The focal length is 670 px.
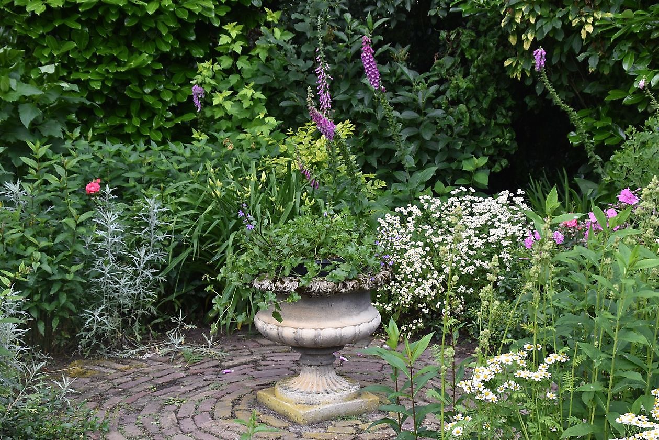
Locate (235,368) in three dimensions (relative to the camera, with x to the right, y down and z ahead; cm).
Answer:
(-59, 93, 417)

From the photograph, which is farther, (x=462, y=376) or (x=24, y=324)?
(x=24, y=324)

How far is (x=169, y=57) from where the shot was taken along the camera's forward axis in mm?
6590

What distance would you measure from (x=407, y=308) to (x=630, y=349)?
8.49 feet

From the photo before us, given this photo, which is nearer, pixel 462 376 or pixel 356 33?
pixel 462 376

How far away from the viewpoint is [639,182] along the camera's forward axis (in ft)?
14.7

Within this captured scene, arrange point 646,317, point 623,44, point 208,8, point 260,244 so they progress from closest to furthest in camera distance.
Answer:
point 646,317 → point 260,244 → point 623,44 → point 208,8

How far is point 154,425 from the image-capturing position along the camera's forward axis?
3.30 metres

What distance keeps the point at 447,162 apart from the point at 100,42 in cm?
345

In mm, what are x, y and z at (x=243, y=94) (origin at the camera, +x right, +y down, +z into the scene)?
(-802, -1174, 6242)

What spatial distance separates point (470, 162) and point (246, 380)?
3.14m

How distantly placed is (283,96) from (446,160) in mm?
1735

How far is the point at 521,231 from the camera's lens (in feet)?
15.8

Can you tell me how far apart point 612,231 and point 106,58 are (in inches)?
204

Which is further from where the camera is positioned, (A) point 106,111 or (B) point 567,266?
(A) point 106,111

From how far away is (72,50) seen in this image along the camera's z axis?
6.17 meters

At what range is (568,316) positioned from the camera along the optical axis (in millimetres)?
2199

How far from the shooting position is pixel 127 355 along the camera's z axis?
175 inches

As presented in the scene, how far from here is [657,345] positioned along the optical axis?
2.08 meters

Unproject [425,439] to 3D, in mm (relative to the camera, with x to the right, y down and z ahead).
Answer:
(438, 999, 3039)

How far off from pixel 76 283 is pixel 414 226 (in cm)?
246

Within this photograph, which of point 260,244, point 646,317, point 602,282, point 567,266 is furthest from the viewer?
point 567,266

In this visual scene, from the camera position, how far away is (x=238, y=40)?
6.62 m
